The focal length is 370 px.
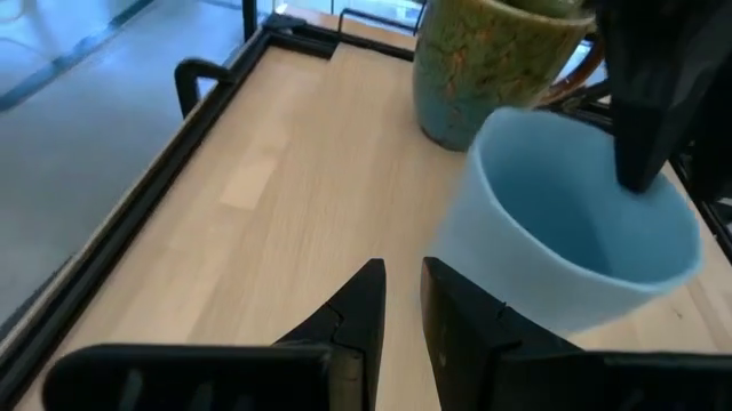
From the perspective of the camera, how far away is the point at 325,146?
0.886ft

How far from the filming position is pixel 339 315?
6.8 cm

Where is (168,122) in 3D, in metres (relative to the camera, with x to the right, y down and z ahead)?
(-0.951, -0.411, 1.743)

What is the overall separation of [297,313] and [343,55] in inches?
10.57

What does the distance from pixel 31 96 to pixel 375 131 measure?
2.15 metres

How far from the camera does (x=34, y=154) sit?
1491 mm

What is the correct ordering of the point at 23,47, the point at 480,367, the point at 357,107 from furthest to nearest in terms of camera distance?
the point at 23,47 > the point at 357,107 > the point at 480,367

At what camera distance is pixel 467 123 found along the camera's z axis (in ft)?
0.88

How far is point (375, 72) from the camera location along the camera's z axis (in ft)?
1.15

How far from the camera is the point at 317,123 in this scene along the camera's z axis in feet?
0.94

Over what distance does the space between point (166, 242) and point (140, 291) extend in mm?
52

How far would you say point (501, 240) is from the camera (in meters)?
0.13

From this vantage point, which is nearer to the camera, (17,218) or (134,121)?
(17,218)

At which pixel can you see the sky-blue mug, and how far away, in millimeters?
(561, 230), 190 millimeters

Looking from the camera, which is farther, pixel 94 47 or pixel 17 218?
pixel 94 47

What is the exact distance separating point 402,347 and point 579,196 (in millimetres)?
114

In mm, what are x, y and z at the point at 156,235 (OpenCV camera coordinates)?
(-205, 25, 353)

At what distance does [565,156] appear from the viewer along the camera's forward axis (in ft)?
0.57
